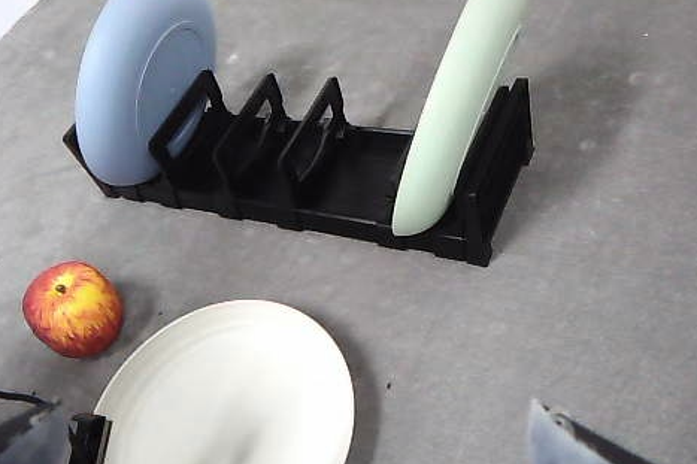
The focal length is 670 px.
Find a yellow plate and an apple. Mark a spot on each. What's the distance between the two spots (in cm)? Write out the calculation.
Yellow plate: at (227, 433), depth ≈ 48.2 cm
Apple: at (75, 308), depth ≈ 52.2 cm
Offset across the image ≈ 15.2 cm
Depth offset = 52.2 - 48.2 = 4.0 cm
Total distance = √(offset across the image² + depth offset²) = √(15.2² + 4.0²) = 15.7 cm
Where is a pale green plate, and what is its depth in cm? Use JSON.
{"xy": [467, 91], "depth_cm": 38.1}
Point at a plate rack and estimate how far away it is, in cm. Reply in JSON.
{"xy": [317, 181], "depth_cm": 59.5}
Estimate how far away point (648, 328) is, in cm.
43.4
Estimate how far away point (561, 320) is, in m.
0.455
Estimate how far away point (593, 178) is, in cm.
51.4
